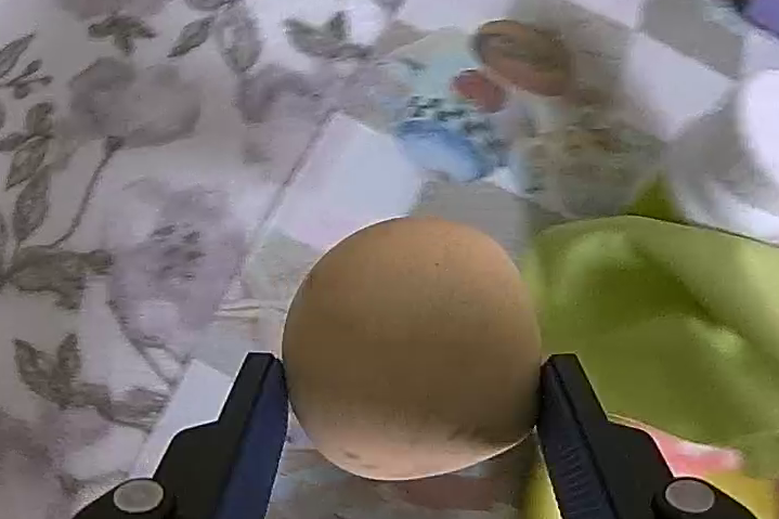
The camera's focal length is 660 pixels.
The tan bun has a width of 45 mm.
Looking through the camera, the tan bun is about 110 mm away.
